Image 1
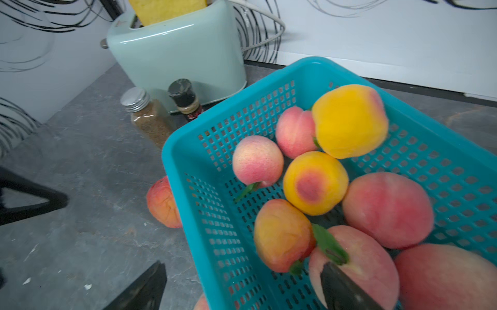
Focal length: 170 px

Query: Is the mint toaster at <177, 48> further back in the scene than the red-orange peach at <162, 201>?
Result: yes
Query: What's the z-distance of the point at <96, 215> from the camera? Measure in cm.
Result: 31.5
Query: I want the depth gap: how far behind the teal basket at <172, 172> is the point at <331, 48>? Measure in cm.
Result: 18.8
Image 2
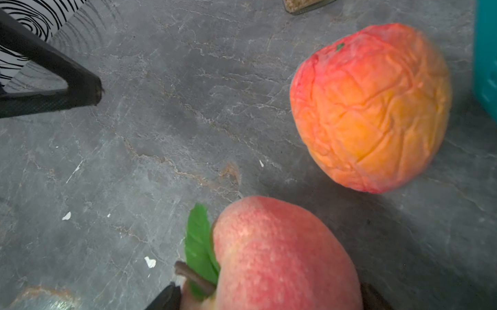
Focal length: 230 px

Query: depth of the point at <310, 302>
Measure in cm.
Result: 7.0
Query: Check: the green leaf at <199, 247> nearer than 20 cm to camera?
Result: yes
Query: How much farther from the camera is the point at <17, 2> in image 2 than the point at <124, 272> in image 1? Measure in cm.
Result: 18.6
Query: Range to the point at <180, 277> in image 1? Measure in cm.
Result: 24.2
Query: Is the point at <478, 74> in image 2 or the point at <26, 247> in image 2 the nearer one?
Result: point at <478, 74> in image 2
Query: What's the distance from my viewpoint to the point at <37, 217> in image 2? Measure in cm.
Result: 25.7
